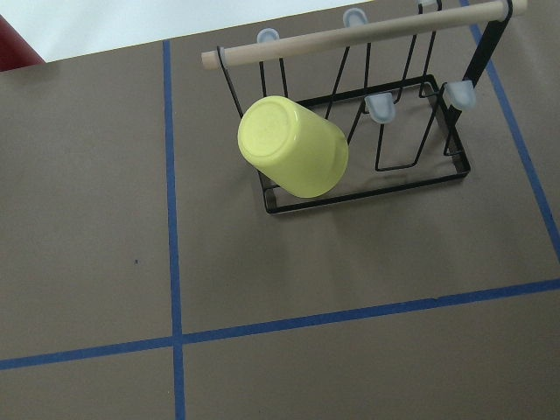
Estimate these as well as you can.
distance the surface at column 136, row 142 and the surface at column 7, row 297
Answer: 23.4 cm
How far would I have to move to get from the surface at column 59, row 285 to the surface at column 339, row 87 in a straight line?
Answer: 40.7 cm
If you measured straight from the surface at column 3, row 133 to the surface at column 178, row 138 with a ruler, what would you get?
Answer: 24.7 cm
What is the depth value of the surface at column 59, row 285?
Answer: 46.2 cm
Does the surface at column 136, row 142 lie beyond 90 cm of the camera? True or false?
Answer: False
